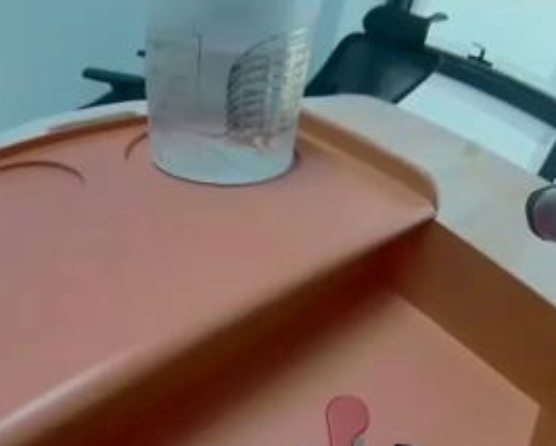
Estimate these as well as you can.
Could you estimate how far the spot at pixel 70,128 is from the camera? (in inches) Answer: about 5.9 inches
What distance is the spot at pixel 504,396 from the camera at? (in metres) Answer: about 0.118 metres
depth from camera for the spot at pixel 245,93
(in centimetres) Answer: about 10.9 centimetres
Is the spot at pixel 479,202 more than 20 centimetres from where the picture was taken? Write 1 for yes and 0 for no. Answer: 1
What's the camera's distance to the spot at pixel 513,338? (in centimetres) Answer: about 12.2 centimetres
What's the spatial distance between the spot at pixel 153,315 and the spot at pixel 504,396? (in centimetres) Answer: about 16.5 centimetres
